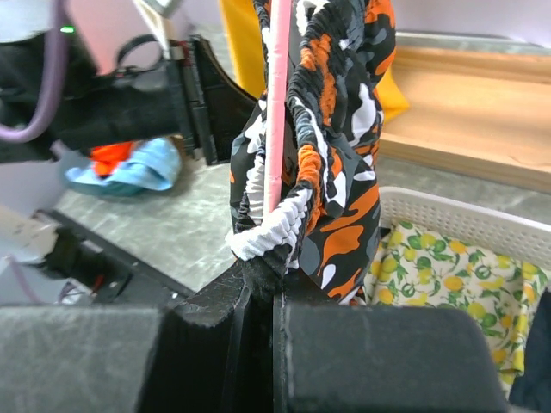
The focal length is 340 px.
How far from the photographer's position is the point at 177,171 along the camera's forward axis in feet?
2.369

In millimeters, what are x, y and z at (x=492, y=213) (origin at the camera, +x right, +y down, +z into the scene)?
(280, 12, 444)

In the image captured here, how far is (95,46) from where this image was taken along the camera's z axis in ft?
2.830

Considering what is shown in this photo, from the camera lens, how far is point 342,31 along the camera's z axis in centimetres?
17.7

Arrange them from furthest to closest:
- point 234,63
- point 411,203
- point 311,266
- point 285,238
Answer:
point 411,203
point 234,63
point 311,266
point 285,238

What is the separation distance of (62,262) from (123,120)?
0.450 metres

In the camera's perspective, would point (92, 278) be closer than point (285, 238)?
No

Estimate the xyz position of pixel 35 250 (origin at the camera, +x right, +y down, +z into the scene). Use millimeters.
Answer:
(-410, 77, 556)

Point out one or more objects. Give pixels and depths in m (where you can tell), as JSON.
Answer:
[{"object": "shorts", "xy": [331, 129]}, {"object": "white basket", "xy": [482, 219], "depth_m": 0.456}]

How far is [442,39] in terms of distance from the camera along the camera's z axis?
2.414ft

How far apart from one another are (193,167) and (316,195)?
27.56 inches

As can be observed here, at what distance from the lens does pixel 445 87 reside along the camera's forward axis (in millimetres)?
661

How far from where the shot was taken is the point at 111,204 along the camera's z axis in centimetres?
79.8

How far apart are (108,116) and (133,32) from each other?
821mm

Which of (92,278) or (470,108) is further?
(92,278)

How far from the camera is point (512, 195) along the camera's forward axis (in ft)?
1.758

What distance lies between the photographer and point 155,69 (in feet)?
0.926

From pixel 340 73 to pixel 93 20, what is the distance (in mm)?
921
